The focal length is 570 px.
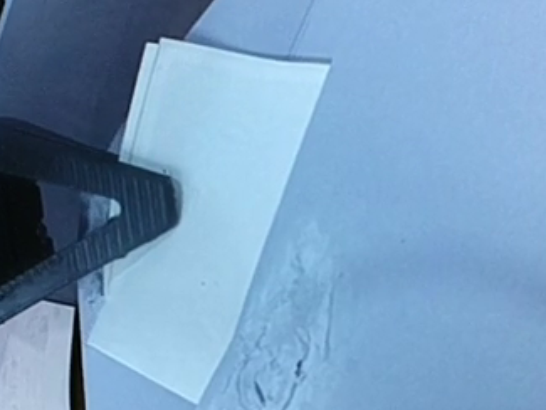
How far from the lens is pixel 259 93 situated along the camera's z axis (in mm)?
153

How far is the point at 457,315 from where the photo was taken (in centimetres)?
10.0

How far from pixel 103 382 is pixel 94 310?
30 millimetres

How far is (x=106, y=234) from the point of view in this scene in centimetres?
15.7

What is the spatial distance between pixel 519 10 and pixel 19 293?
0.148 metres

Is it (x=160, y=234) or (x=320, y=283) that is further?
(x=160, y=234)

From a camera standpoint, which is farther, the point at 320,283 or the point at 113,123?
the point at 113,123

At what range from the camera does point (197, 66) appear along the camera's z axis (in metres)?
0.163

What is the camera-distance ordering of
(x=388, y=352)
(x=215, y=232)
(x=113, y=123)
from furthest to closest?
(x=113, y=123)
(x=215, y=232)
(x=388, y=352)

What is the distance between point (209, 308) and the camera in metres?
0.154

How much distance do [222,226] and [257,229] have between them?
0.013 metres

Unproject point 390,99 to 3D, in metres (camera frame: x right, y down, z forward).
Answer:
(0.025, -0.023, 0.122)

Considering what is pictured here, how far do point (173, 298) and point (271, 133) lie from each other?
56 millimetres

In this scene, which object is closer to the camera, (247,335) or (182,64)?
(247,335)

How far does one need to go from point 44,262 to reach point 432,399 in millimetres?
114

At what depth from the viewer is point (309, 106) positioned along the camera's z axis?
0.141m

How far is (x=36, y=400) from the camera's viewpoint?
255 millimetres

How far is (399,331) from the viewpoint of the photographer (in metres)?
0.109

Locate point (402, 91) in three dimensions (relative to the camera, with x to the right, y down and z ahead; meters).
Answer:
(0.028, -0.025, 0.120)

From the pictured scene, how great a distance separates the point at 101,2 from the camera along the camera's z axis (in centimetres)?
29.4

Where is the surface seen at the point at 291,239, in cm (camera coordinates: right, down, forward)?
(0.4, 0.8, 13.6)

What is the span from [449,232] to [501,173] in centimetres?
1.5

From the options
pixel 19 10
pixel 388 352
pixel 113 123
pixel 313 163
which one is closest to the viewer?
pixel 388 352
